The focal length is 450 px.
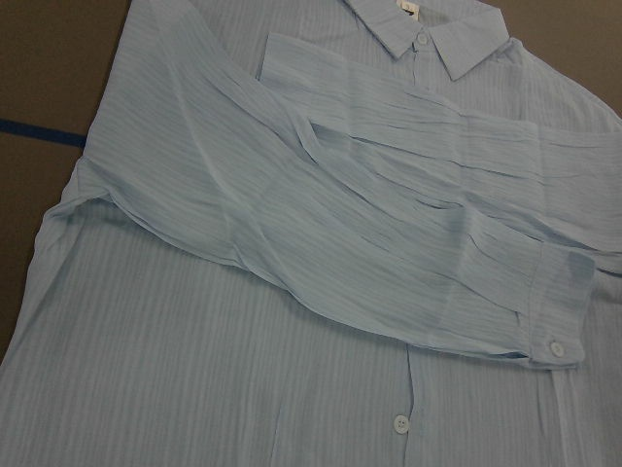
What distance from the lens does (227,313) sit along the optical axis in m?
0.32

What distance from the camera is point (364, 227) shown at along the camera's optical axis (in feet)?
1.22

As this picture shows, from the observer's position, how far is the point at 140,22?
0.37 m

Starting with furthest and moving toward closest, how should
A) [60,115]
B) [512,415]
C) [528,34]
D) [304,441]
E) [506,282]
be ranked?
[528,34] > [506,282] > [512,415] > [60,115] > [304,441]

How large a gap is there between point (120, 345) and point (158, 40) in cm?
24.1

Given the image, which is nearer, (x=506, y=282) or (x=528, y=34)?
(x=506, y=282)

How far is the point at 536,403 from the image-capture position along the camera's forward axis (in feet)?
1.20

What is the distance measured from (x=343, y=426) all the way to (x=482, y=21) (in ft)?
1.45

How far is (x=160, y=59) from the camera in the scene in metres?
0.36

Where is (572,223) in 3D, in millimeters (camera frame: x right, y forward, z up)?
(255, 441, 13)

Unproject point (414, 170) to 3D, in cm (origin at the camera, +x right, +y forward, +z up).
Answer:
(9.2, 40.4, 5.9)

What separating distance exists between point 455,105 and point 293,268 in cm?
24.3

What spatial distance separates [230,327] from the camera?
1.031ft

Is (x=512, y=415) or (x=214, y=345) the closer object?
(x=214, y=345)

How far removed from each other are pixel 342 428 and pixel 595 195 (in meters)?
0.35

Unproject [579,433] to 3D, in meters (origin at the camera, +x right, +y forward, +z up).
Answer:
(0.219, 0.366, -0.161)

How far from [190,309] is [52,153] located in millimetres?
148

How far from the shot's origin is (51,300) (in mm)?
284

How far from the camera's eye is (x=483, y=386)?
1.169ft

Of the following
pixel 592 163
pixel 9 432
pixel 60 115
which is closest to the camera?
pixel 9 432

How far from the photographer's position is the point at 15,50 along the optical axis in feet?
1.10

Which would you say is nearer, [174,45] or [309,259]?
[309,259]

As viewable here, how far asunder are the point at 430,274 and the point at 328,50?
0.743ft
